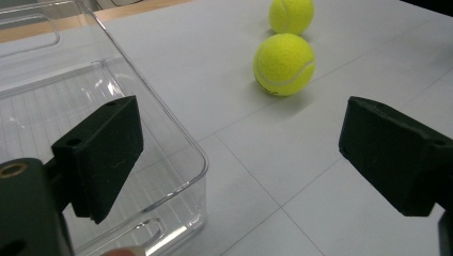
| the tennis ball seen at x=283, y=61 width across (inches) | 2.5 |
